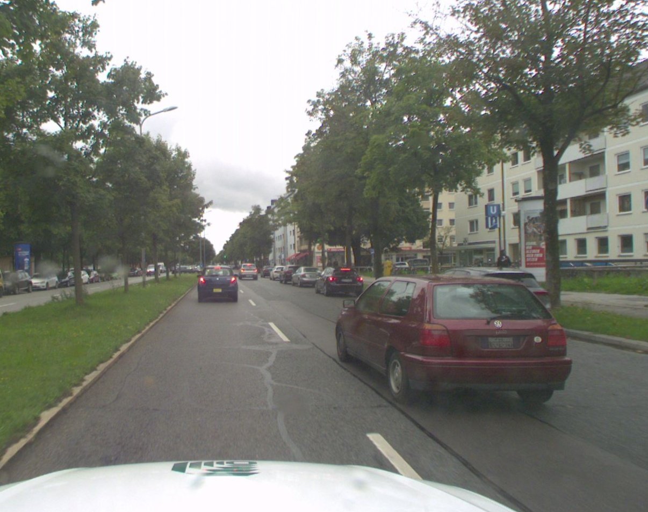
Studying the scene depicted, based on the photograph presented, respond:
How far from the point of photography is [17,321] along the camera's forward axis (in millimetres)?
11590

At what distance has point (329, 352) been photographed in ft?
29.8

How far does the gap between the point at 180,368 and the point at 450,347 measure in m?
3.95

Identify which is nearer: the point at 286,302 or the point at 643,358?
the point at 643,358

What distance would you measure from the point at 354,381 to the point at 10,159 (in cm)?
1101

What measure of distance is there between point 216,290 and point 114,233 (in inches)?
218

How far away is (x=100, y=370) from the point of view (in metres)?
6.71

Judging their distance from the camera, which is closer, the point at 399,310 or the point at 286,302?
the point at 399,310

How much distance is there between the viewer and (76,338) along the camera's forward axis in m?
8.92

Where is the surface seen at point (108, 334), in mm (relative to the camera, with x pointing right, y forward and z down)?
(-4081, 9137, 1465)

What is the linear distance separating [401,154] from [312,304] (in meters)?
6.79

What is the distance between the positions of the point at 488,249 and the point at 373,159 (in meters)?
43.3

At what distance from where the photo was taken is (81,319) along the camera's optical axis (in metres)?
11.5

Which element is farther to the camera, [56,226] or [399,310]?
[56,226]

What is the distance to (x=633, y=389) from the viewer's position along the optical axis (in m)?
7.22

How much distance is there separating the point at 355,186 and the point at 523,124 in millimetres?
10805

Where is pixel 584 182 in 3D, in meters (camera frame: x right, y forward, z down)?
(19.51, 46.83, -5.65)

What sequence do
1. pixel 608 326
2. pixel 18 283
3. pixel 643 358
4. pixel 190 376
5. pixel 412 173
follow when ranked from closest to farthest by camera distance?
pixel 190 376 < pixel 643 358 < pixel 608 326 < pixel 412 173 < pixel 18 283

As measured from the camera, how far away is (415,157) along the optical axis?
20866 millimetres

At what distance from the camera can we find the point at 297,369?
754cm

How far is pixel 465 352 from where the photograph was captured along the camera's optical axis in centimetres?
506

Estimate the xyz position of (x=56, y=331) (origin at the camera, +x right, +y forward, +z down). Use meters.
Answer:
(-5.36, 9.49, 1.49)

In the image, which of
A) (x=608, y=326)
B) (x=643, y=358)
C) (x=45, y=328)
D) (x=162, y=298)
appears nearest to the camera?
(x=643, y=358)
